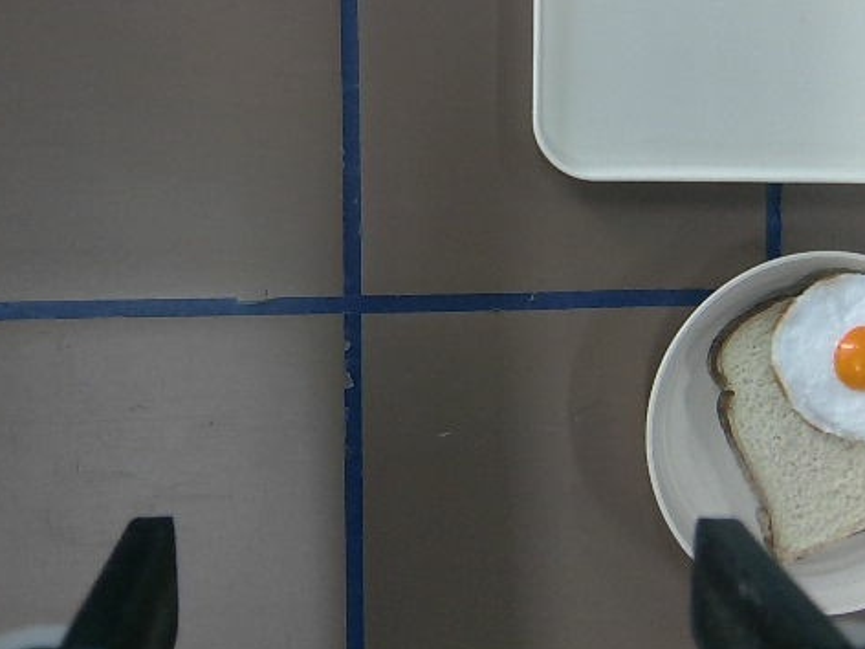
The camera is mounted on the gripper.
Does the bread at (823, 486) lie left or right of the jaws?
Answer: right
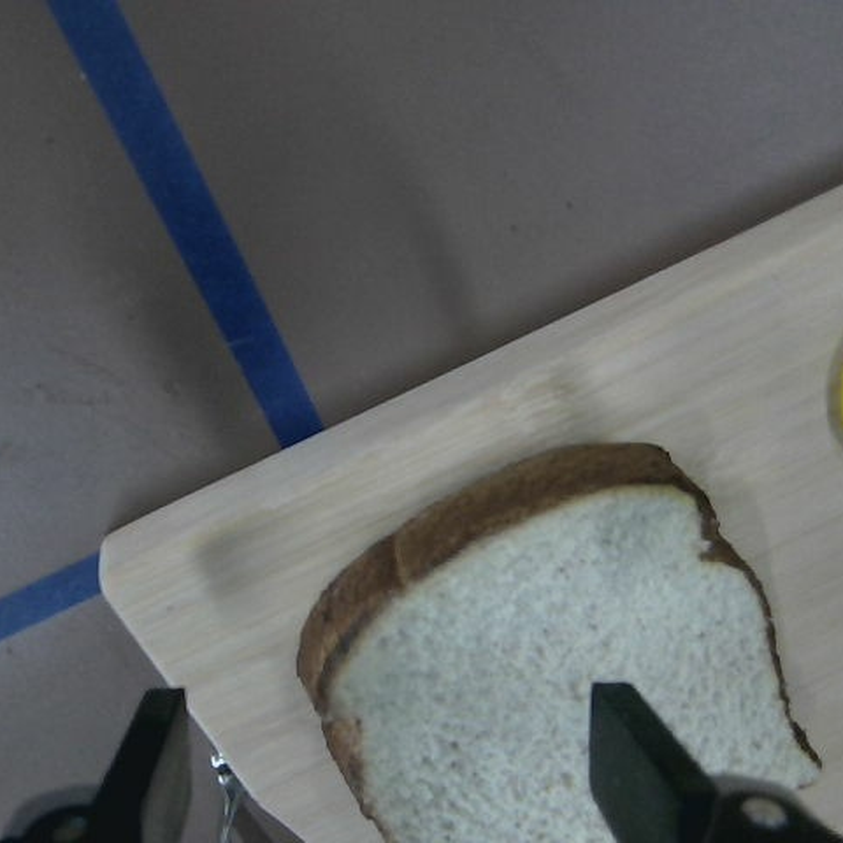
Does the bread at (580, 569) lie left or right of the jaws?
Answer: right
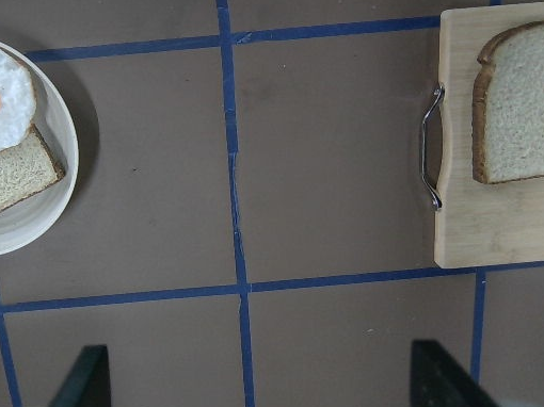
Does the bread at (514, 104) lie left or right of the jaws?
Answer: right
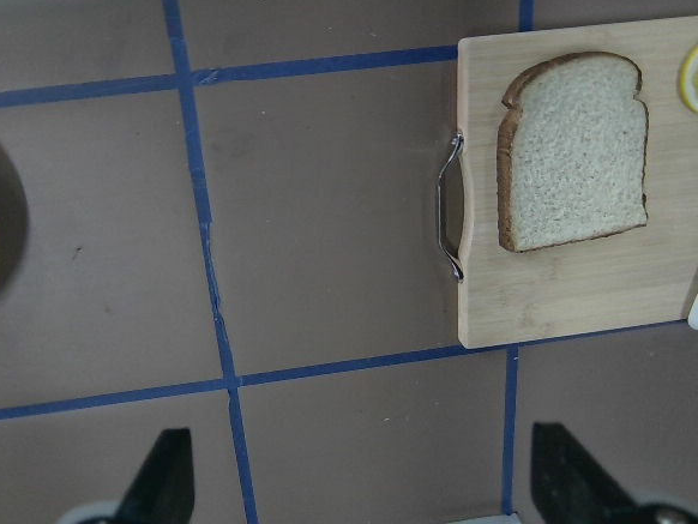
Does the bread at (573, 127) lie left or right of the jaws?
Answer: right
